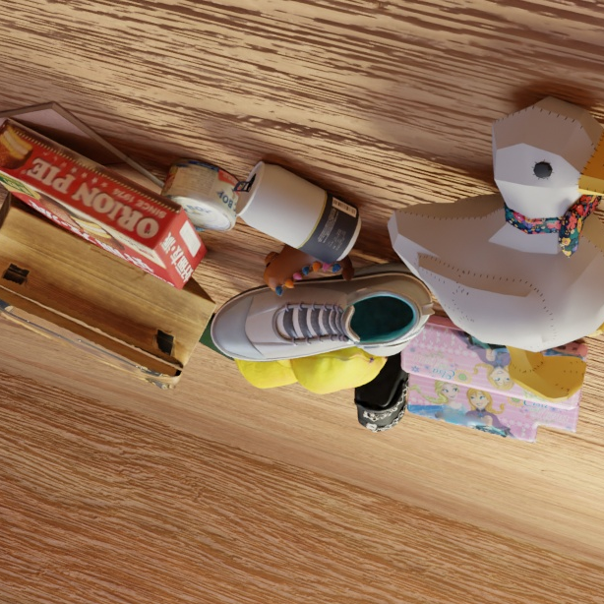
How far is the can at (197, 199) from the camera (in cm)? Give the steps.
Edge pixels: (161, 193), (237, 194)
Physical span: about 8.1 cm
Span in pixels = sqrt((237 - 161)^2 + (194 - 193)^2) = 76 px
Focal length: about 900 px
Depth = focal length * physical span / span in pixels = 900 * 8.1 / 76 = 95.9 cm
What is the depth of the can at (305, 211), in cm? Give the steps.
Edge pixels: (236, 183), (354, 244)
Physical span: about 13.0 cm
Span in pixels = sqrt((354 - 236)^2 + (244 - 183)^2) = 133 px
Depth = focal length * physical span / span in pixels = 900 * 13.0 / 133 = 88.0 cm
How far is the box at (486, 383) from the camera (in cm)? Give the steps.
Edge pixels: (402, 363), (579, 397)
Physical span: about 22.8 cm
Span in pixels = sqrt((579 - 402)^2 + (397 - 363)^2) = 180 px
Depth = focal length * physical span / span in pixels = 900 * 22.8 / 180 = 114.0 cm
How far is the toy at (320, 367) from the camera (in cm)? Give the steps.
Edge pixels: (241, 374), (386, 359)
Physical span: about 19.2 cm
Span in pixels = sqrt((386 - 241)^2 + (374 - 359)^2) = 146 px
Depth = focal length * physical span / span in pixels = 900 * 19.2 / 146 = 118.4 cm
